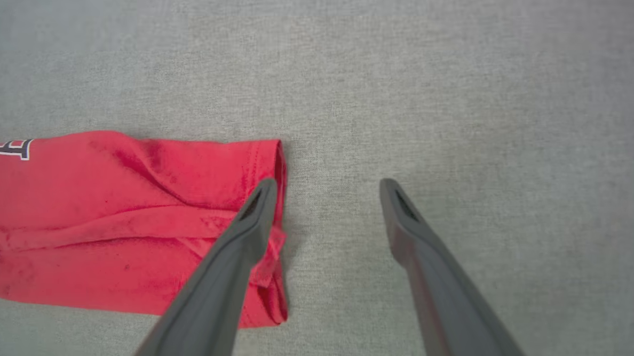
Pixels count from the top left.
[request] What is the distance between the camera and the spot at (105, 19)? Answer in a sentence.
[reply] It's about 24.3cm away.
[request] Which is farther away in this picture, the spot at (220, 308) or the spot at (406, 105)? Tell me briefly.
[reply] the spot at (406, 105)
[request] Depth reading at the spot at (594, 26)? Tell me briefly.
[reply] Depth: 15.2cm.
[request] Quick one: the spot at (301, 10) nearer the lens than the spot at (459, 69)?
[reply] No.
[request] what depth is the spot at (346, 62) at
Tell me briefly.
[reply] Somewhere near 17.8cm.
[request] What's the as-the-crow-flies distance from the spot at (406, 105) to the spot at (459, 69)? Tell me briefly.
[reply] Straight line: 4.2cm.
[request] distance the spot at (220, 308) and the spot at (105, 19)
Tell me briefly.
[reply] Approximately 31.6cm.
